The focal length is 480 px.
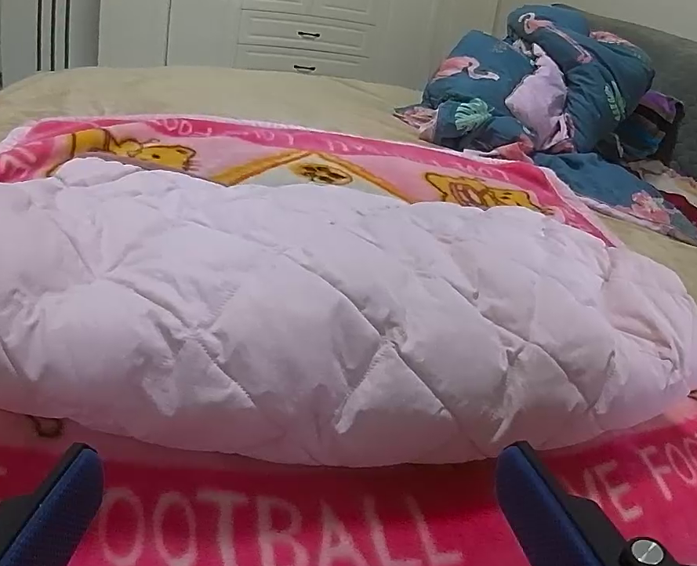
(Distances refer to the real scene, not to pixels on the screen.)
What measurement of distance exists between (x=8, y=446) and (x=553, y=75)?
1.402 meters

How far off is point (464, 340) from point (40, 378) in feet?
0.712

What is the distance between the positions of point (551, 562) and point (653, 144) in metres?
1.742

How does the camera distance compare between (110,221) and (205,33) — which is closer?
(110,221)

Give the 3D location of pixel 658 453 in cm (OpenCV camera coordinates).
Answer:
(26.6, 13.5, 32.7)

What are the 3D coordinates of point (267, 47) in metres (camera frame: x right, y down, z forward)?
(-0.434, -1.371, 2.537)

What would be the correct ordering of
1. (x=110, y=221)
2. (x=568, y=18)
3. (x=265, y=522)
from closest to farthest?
(x=265, y=522) → (x=110, y=221) → (x=568, y=18)

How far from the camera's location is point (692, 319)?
318 mm

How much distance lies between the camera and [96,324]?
195mm

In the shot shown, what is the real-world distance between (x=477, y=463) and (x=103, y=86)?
54.10 inches

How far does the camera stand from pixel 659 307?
0.330 m

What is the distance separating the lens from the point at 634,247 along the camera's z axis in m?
0.817

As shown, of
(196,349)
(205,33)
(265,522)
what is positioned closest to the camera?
(196,349)

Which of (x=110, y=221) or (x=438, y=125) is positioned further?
(x=438, y=125)

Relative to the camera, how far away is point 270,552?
0.222m

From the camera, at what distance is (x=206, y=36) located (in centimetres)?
240.0

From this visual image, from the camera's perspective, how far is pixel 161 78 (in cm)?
137.4

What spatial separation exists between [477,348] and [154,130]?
2.288 feet

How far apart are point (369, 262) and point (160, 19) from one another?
8.750ft

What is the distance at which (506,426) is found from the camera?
26.4 cm

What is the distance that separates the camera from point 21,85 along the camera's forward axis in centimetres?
115.6

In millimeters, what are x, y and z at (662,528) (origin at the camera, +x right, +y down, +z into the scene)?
(238, 172, 266)

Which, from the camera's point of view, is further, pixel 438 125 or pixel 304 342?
pixel 438 125
